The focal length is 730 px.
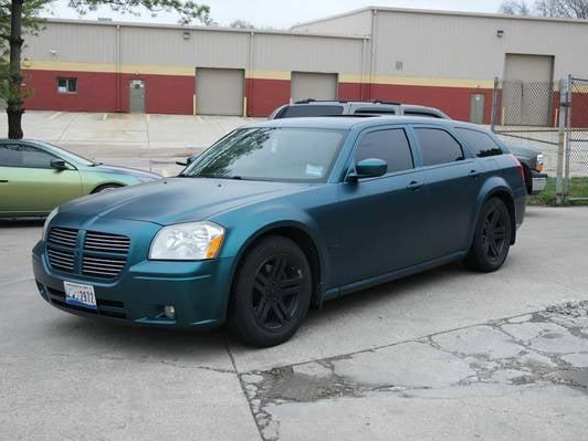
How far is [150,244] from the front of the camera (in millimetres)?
4669

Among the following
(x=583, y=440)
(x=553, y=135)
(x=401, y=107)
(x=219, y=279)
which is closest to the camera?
(x=583, y=440)

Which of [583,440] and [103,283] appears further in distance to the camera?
[103,283]

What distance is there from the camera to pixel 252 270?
4.82 m

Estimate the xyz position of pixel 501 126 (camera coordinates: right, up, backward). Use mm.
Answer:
(11207, 5080, -39131)

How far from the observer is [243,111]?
40574 mm

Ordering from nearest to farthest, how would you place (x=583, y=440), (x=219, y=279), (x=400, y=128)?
(x=583, y=440) < (x=219, y=279) < (x=400, y=128)

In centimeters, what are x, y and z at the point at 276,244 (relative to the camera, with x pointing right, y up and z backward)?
(-12, -17, -498)

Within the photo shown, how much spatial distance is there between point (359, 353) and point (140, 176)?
6779mm

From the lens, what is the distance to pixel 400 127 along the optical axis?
21.2 ft

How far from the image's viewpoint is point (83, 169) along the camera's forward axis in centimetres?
1086

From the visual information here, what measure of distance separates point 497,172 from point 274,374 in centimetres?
391

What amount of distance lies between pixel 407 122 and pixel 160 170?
1383 cm

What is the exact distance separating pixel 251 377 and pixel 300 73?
122 feet

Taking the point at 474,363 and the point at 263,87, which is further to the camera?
the point at 263,87

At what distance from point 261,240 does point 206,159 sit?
174cm

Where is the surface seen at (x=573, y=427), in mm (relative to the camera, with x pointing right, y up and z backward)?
(1468, -1088, -3802)

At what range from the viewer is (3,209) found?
1049 cm

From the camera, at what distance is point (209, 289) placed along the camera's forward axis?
4.61m

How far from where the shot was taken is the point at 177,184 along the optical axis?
18.7ft

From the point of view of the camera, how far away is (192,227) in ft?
15.4

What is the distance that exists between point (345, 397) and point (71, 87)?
125 feet

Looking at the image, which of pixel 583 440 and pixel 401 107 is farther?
pixel 401 107
